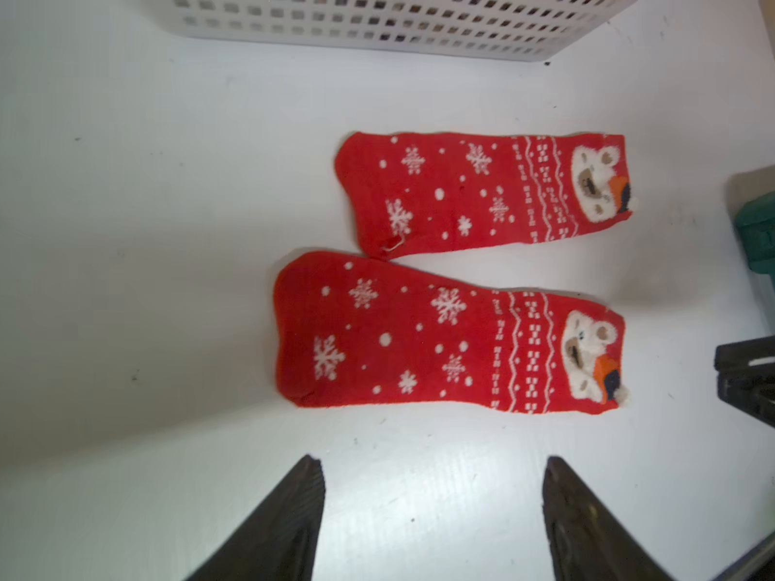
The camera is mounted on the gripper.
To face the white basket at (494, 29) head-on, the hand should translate 1.6 inches to the right and 5.3 inches up.
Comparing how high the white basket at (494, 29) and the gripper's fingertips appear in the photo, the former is higher.
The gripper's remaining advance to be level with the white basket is 8.0 inches.
